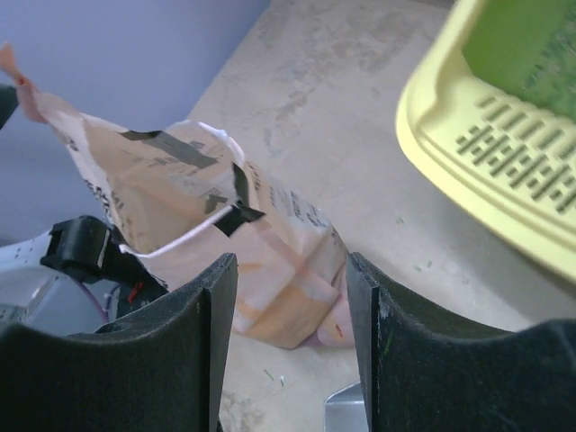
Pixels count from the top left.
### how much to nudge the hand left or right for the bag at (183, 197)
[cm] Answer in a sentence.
The left/right gap between the gripper fingers and the bag at (183, 197) measures 6.5 centimeters to the left.

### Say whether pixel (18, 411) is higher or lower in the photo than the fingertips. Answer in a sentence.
In the photo, pixel (18, 411) appears lower than the fingertips.

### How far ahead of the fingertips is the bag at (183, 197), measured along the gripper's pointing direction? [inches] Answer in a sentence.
The axial distance from the jaws to the bag at (183, 197) is 2.5 inches.

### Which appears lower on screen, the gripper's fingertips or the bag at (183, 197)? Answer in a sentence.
In the image, the gripper's fingertips appear lower than the bag at (183, 197).

